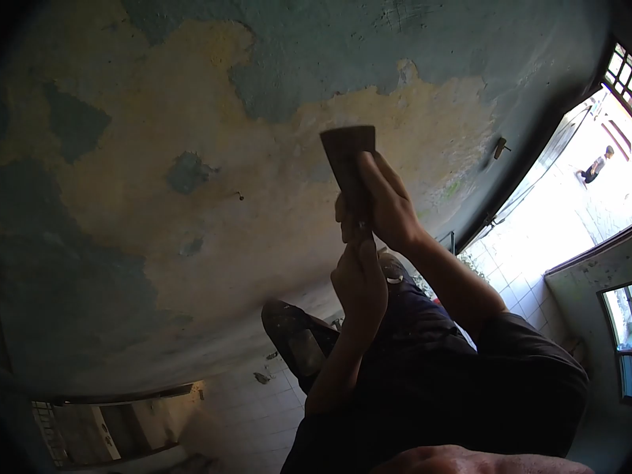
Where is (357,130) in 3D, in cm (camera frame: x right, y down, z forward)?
(5.0, -12.8, 27.2)

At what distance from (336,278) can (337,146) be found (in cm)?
17.5

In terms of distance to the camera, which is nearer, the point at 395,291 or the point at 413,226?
the point at 413,226

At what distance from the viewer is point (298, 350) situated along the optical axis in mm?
572

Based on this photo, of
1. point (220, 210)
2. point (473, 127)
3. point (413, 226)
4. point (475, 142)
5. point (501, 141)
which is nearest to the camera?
point (413, 226)

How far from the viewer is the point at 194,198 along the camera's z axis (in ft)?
0.874

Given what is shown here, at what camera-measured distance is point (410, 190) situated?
52.8 centimetres

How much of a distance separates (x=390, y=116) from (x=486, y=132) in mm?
357

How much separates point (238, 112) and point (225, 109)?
15 mm

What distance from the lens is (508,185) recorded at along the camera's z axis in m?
1.025

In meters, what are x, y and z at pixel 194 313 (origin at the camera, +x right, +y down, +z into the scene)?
(-0.327, 0.203, 0.570)

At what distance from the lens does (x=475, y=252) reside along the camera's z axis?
76.64 inches

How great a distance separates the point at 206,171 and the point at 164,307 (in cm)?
37.6

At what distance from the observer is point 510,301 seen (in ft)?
5.389

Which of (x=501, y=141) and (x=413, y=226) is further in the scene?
(x=501, y=141)

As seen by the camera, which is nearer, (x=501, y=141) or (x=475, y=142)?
(x=475, y=142)

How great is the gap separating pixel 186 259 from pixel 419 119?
43.5 cm

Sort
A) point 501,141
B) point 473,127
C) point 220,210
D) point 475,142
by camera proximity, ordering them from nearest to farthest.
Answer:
point 220,210 < point 473,127 < point 475,142 < point 501,141

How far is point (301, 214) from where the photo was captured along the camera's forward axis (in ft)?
1.383

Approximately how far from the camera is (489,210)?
1.249m

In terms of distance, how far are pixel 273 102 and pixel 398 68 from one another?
0.155 meters

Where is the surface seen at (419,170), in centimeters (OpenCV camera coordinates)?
(22.1, -14.3, 47.4)

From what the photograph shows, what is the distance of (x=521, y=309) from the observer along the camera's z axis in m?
1.573
